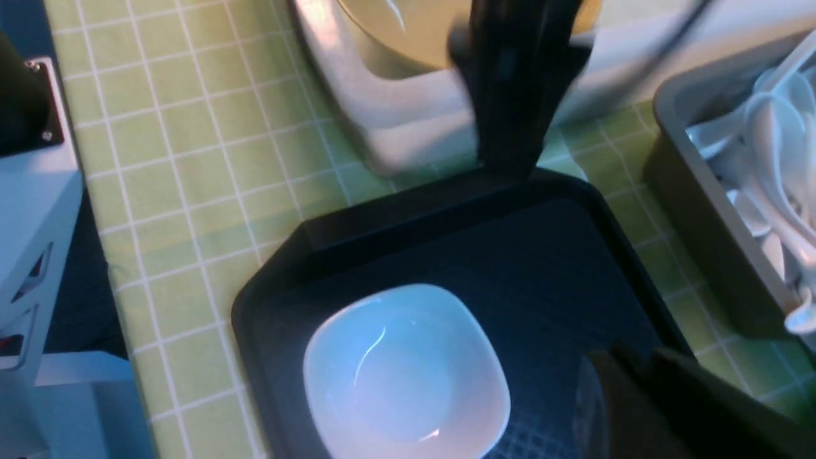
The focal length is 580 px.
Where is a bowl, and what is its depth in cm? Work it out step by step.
Location: (406, 383)
Opposite edges: (303, 371), (502, 371)
Size in the image = 502 − 303 = 199 px
Actual size ≈ 13.5 cm
Depth = focal length × actual size / size in the image = 580 × 13.5 / 199 = 39.3 cm
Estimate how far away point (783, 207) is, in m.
0.417
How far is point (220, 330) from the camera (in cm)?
40.9
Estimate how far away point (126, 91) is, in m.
0.470
